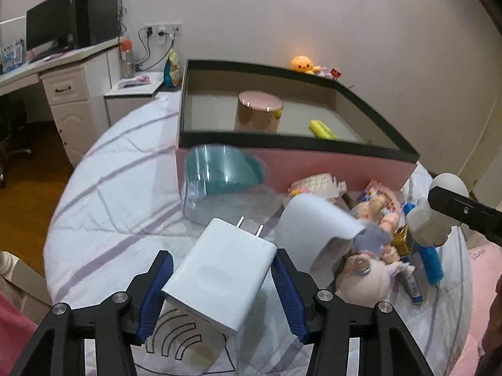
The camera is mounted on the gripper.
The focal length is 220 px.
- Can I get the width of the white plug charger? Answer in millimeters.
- 38mm wide.
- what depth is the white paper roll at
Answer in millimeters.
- It's about 117mm away.
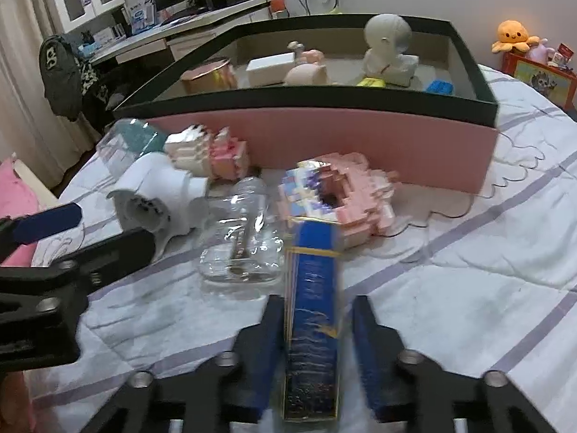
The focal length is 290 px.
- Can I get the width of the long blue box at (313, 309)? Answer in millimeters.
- 21mm wide.
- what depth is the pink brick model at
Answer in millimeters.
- It's about 140mm away.
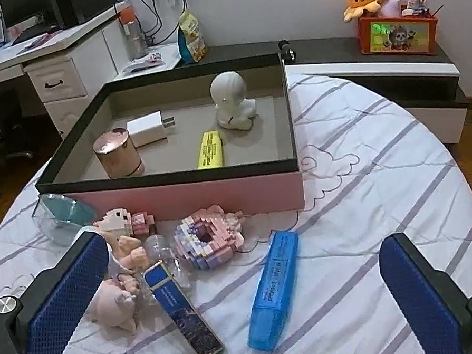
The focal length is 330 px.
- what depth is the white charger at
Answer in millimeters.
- It's about 408mm away.
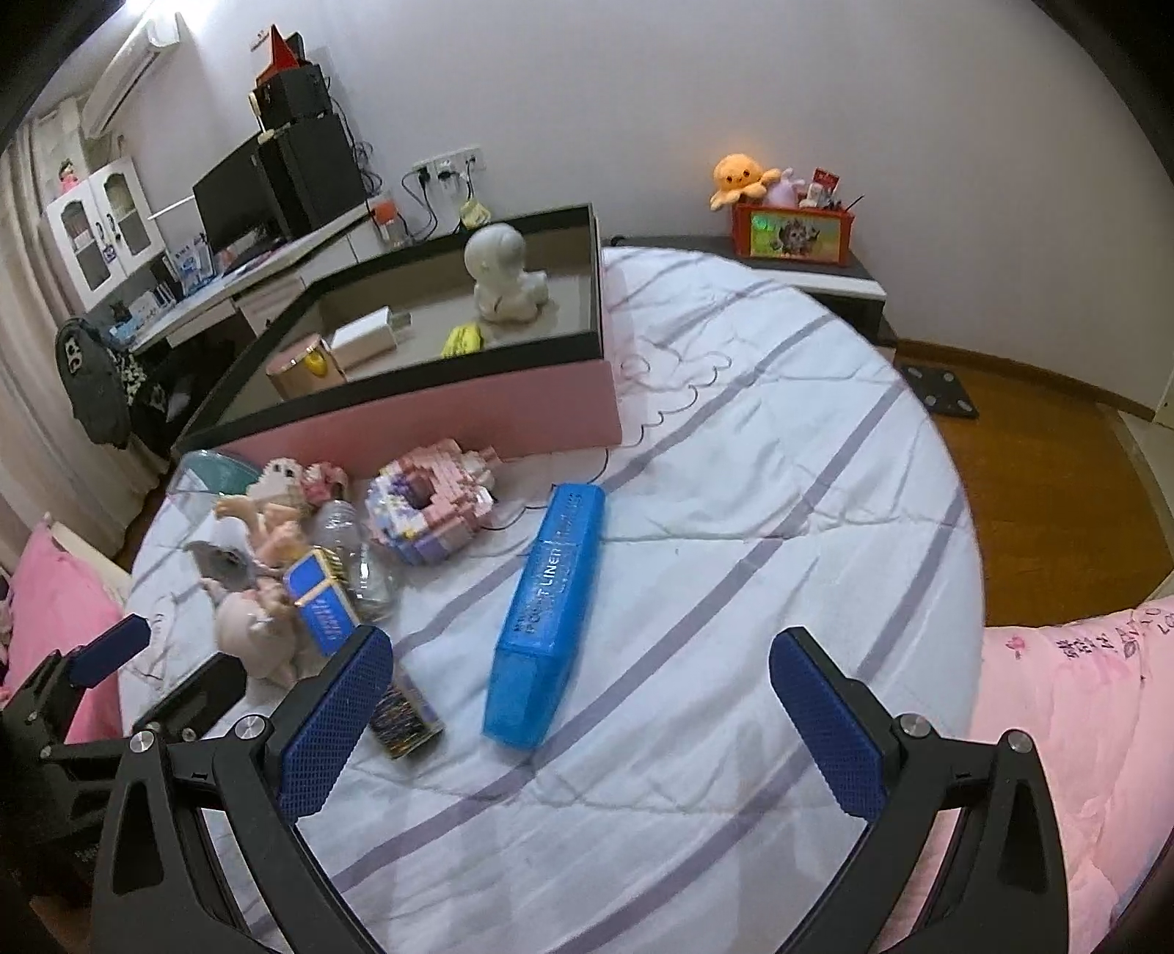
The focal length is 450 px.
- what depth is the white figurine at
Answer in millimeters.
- It's about 270mm away.
